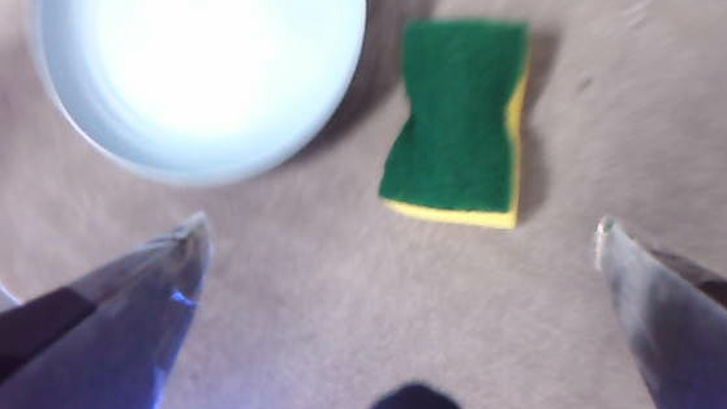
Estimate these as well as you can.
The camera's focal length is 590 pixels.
teleop here, will the cloth fit between the pads at 0.03 meters open? Reply YES or NO.
Answer:
NO
How far does the cloth lie from the point of view of this shot? Answer in metres. Roughly is fine. Tell me briefly.
Answer:
In camera coordinates, the cloth has a depth of 0.29 meters.
